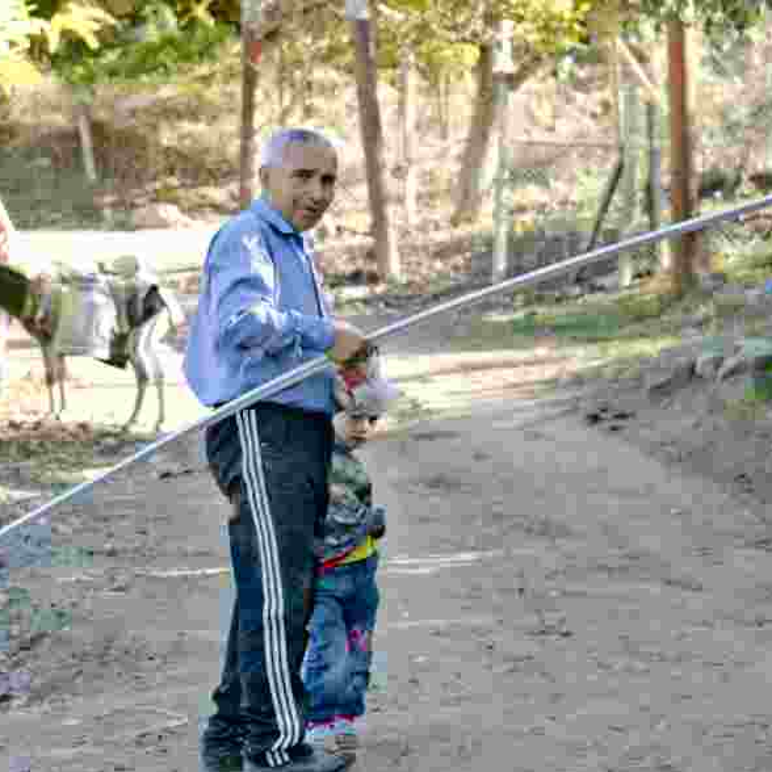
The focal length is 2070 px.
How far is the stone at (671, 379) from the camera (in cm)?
1572.7
